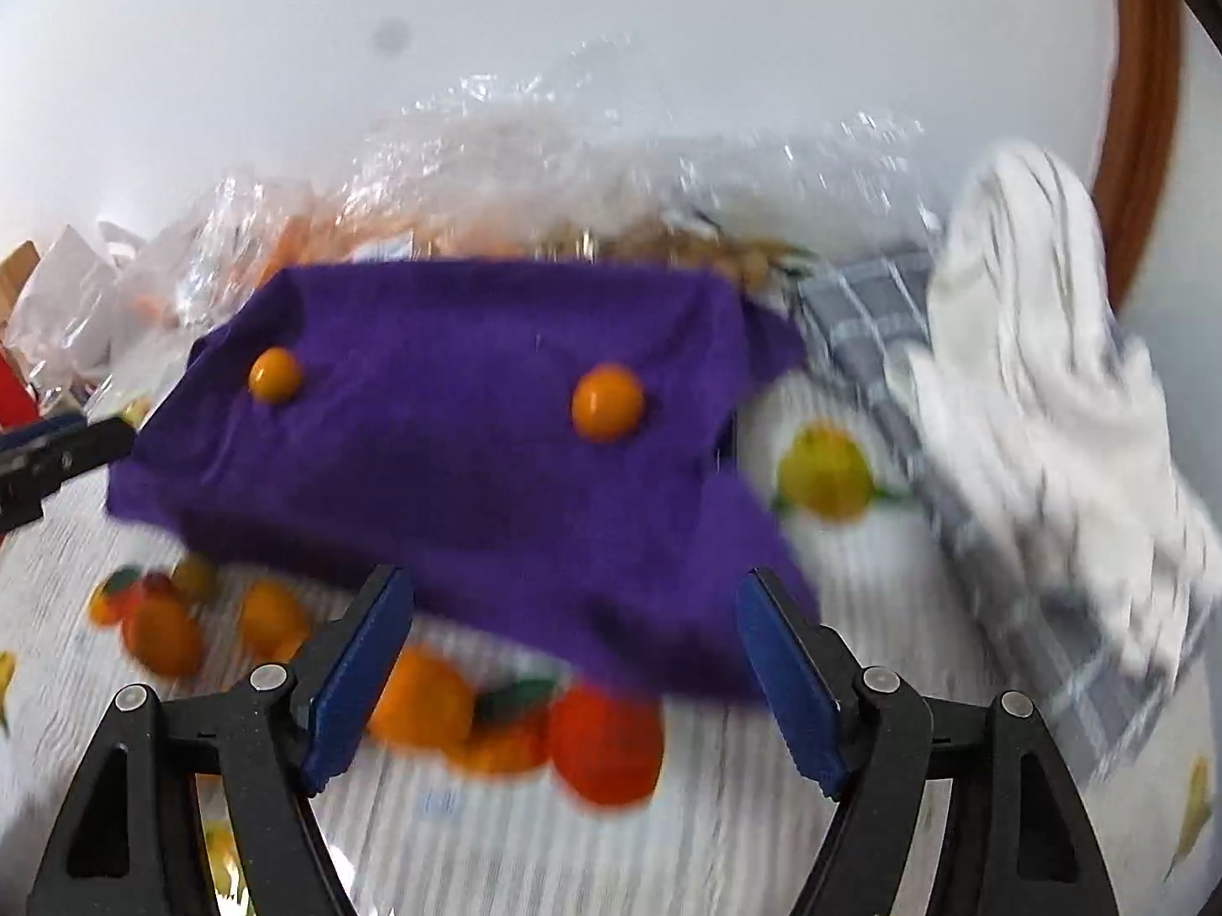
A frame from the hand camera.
Compared to 1cm, is the orange at (608, 398) wider? (Y/N)
Y

depth from camera for the orange at (608, 398)
Answer in centimeters. Answer in a sentence.
The orange at (608, 398) sits about 23.4cm away.

What distance separates the purple towel from the camera in centimeters? Answer in a sentence.
I'd estimate 25.4cm.

Roughly how far is the purple towel at (426, 447) from the orange at (608, 398) in the actual scene in centimeters? Tell me briefly.
Roughly 9.5cm.

